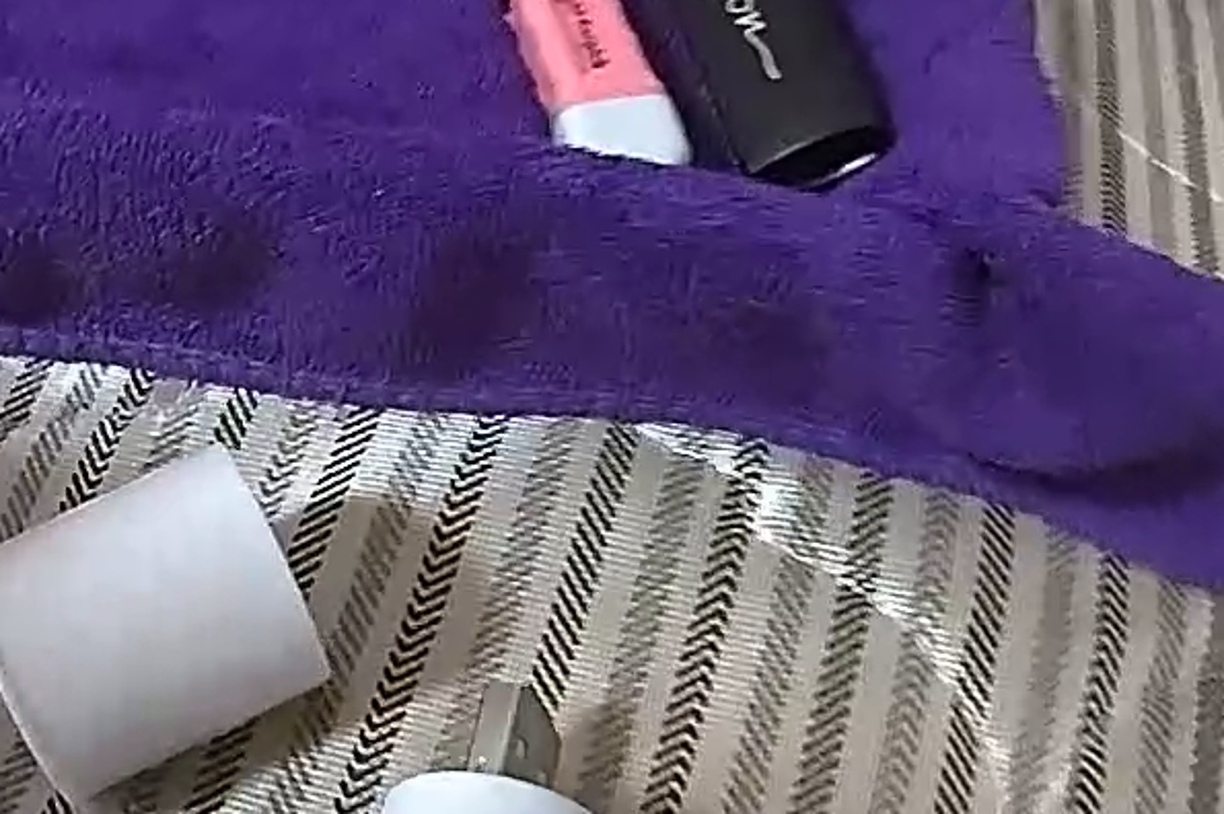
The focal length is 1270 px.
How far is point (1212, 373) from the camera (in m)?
0.120
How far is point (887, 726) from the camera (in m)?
0.138
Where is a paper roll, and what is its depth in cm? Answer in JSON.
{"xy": [147, 619], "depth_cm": 11.8}
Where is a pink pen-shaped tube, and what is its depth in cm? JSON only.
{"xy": [581, 54], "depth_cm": 16.9}
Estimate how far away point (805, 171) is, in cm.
16.2
